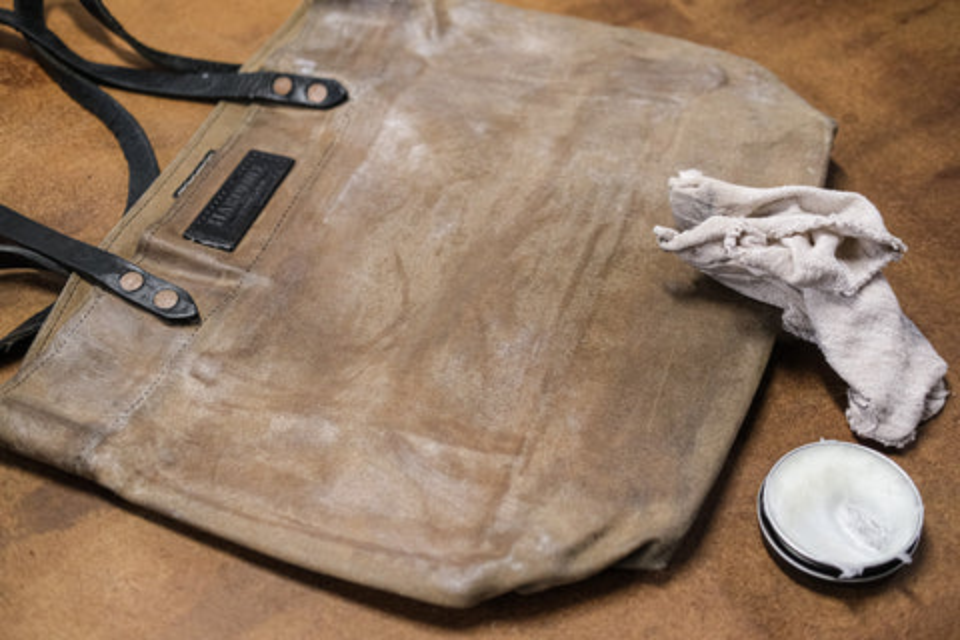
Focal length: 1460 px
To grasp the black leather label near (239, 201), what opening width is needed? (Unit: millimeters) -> 29
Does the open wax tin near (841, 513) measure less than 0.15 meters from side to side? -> Yes.
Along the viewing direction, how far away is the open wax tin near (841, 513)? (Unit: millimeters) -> 776
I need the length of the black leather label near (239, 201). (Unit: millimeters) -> 72
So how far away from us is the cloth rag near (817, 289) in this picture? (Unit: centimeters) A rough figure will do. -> 81
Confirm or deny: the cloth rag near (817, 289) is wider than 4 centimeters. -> Yes.
